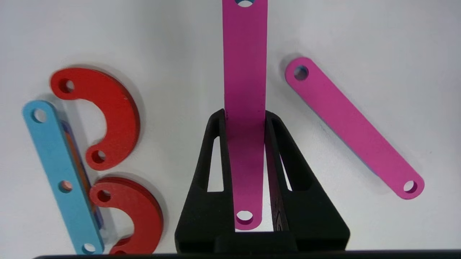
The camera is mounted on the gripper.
Prompt: Not the length, the width: how wide is the long pink bar at <316, 89>?
Response: 0.8 inches

Prompt: Quick one: depth of the long pink bar at <316, 89>?
A) 3.7 inches B) 5.8 inches
Response: B

